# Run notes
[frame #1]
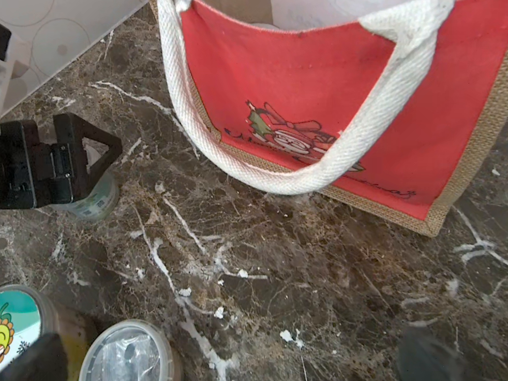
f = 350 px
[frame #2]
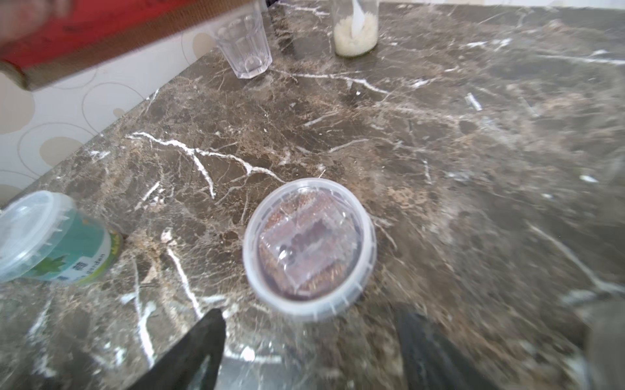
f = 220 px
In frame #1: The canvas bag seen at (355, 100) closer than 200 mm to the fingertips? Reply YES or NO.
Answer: YES
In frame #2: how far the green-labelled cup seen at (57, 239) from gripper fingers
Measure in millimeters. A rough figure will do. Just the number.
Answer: 216
